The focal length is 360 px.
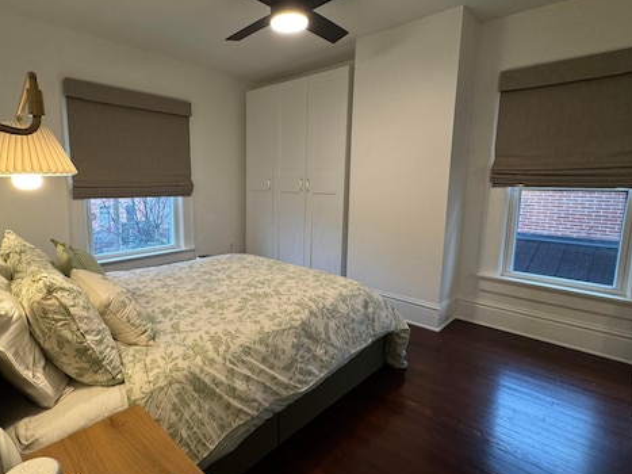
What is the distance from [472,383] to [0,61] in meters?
4.03

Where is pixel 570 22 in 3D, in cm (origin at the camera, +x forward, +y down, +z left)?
(286, -156, -181)

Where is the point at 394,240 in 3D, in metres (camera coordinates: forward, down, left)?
(3.38, 0.03, -0.67)

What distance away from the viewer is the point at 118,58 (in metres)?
3.05

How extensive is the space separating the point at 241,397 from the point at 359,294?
106cm

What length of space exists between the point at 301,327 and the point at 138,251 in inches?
96.6

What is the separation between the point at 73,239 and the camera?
2931 mm

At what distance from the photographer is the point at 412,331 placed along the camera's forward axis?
328 centimetres

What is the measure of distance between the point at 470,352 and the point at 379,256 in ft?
3.49

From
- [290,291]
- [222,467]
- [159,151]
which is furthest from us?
[159,151]

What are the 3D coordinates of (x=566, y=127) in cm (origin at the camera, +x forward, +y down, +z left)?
(294, -81, -182)

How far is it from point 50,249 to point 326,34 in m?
2.77

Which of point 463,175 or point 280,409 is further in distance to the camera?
point 463,175

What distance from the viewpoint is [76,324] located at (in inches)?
45.0

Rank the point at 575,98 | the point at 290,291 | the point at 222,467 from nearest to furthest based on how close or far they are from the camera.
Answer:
the point at 222,467 < the point at 290,291 < the point at 575,98

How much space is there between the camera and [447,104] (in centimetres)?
299

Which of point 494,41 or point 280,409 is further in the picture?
point 494,41

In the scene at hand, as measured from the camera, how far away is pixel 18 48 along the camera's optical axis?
2471 millimetres

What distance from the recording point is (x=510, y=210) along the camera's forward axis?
328 cm

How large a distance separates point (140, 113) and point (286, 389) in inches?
114

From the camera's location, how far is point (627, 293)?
293 cm

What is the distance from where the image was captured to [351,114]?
3522 millimetres
